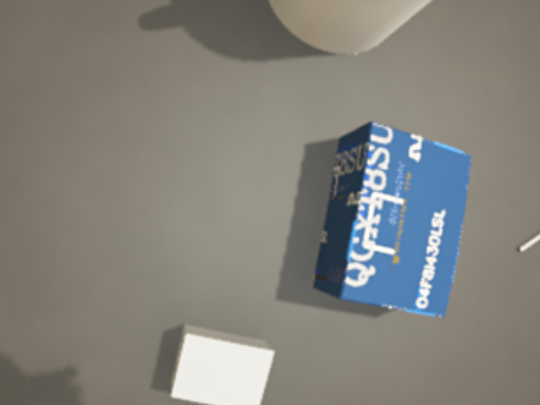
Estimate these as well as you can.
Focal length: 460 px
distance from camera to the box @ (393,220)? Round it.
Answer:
I'd say 8 in.
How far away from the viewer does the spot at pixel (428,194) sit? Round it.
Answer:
8 in, roughly.
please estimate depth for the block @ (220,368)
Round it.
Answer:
Roughly 8 in from the viewpoint.
